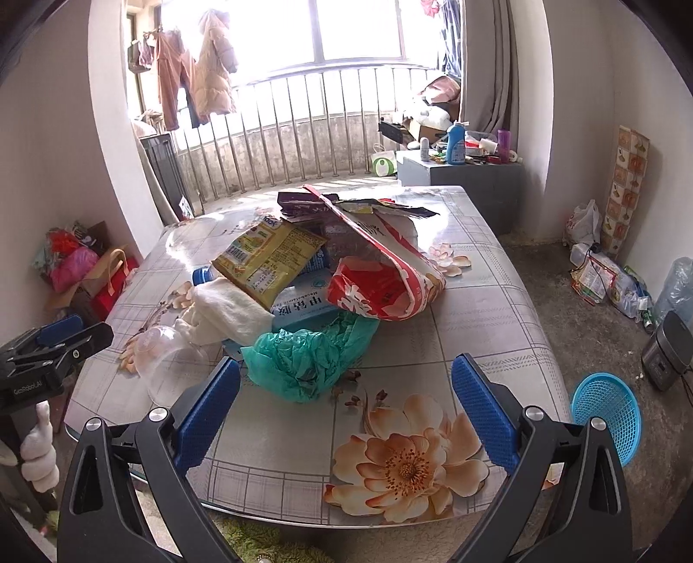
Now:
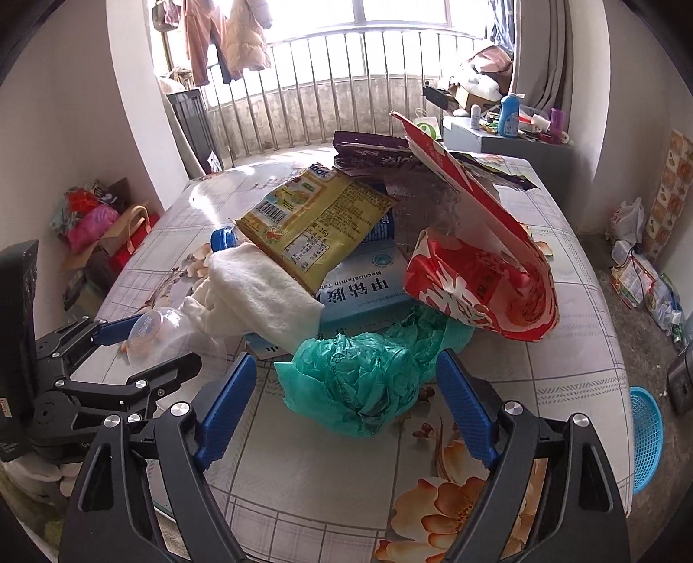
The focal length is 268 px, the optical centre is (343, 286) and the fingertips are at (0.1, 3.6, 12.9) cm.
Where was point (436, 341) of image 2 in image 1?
[349, 331]
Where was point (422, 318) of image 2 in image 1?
[344, 320]
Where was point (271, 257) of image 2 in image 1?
[238, 286]
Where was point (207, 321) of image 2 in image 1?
[194, 334]
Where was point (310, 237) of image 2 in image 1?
[264, 270]
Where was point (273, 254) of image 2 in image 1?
[239, 284]
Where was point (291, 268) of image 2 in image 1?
[252, 293]
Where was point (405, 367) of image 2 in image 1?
[322, 345]
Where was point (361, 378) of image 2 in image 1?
[294, 353]
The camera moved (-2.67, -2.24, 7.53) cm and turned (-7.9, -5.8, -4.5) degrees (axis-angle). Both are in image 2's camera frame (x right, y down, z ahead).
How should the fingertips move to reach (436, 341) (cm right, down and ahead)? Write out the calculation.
Same point in image 1: (349, 331)
Lens distortion: too large to triangulate
Estimated depth ≈ 13.9 cm
Right of the camera ≈ 5.1 cm
Down from the camera ≈ 3.1 cm
Offset = (right, down, depth) - fingertips = (5.1, 3.1, 13.9) - (0.1, 3.6, 12.9) = (5.0, -0.5, 1.0) cm
Would the fingertips close on that exact spot? no
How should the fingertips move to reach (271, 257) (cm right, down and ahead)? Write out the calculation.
Same point in image 1: (238, 286)
Lens distortion: small
Corrected for the turn = (238, 286) rotated by (7.9, 5.8, 4.5) degrees = (269, 242)
Disparity in y = 242 - 257 = -15 px
Pixels from centre = 242 - 286 = -44 px
Depth = (focal length · move down - pixels from centre · move ahead) / disparity = (268 · (-2.24) - (-44) · 7.53) / (-15) = (-600.32 - (-331.32)) / (-15) = -269 / (-15) = 17.9 cm
Right of the camera ≈ -5.0 cm
Down from the camera ≈ -2.0 cm
Offset = (right, down, depth) - fingertips = (-5.0, -2.0, 17.9) - (0.1, 3.6, 12.9) = (-5.1, -5.6, 5.0) cm
Would the fingertips close on that exact spot? no
